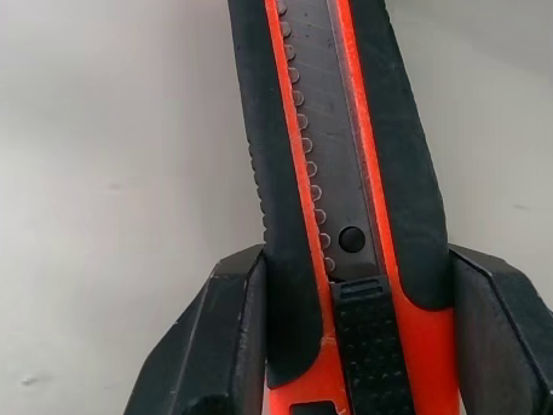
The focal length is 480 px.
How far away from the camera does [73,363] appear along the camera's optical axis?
0.103m

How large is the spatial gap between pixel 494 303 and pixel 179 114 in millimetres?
72

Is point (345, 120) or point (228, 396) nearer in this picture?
point (228, 396)

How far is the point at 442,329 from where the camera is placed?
8.6 centimetres

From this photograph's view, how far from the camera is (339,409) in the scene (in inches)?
3.33

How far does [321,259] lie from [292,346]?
0.017 metres

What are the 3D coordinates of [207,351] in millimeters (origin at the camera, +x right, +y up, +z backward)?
(-9, -20, -66)

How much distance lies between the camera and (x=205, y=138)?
0.103m

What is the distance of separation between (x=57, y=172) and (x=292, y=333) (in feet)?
0.211

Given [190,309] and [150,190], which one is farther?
[150,190]

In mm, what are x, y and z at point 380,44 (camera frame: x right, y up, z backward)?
(21, 33, -96)

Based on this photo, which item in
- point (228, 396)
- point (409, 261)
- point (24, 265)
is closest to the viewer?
point (228, 396)

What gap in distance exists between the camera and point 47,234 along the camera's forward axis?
0.109 meters

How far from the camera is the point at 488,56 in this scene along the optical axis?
99 mm

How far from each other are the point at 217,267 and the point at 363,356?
0.101 feet

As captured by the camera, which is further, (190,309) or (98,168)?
(98,168)

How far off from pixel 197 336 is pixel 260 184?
0.121ft

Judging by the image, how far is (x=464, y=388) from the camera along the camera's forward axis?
0.082m

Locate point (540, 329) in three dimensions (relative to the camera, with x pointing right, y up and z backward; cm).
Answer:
(3.7, -1.7, -6.4)

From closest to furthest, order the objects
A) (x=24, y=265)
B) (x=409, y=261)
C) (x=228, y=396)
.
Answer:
1. (x=228, y=396)
2. (x=409, y=261)
3. (x=24, y=265)

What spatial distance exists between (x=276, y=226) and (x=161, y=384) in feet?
0.124

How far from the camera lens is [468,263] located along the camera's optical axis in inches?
3.26

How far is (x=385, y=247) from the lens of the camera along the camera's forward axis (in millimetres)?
89
